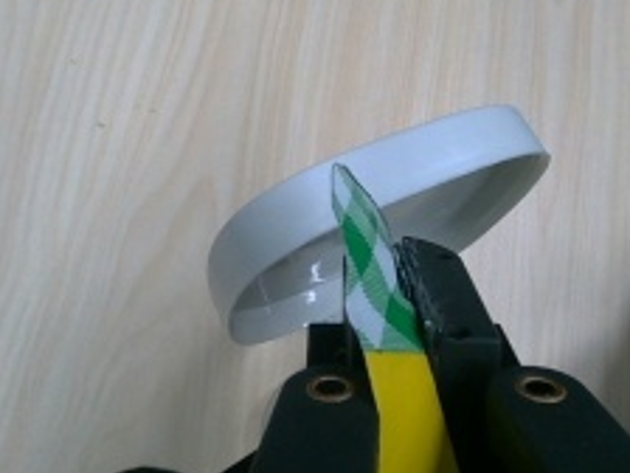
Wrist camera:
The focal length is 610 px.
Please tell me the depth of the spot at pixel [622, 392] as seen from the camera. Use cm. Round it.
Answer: Around 29 cm.
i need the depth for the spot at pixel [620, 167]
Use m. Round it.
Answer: Around 0.33 m.
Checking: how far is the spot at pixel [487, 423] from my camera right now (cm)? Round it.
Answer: Around 7 cm.
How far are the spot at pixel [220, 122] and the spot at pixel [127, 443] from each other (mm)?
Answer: Around 151 mm.
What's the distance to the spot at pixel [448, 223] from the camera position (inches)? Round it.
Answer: Around 7 in.
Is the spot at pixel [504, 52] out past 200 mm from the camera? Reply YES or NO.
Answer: YES.
